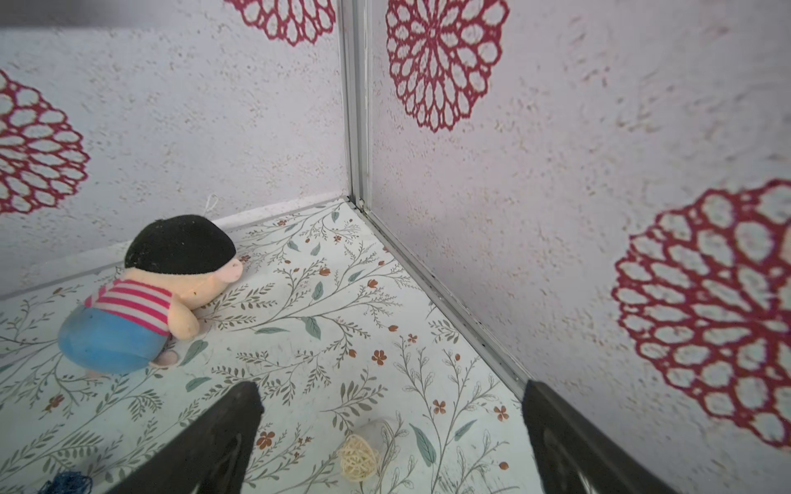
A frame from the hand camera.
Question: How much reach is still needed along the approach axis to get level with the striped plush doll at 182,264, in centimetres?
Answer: 19.7 cm

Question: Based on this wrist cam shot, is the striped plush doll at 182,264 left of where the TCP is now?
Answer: yes

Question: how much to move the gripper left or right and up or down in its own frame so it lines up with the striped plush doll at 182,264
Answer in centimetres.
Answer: left: 23.3 cm, down: 6.9 cm

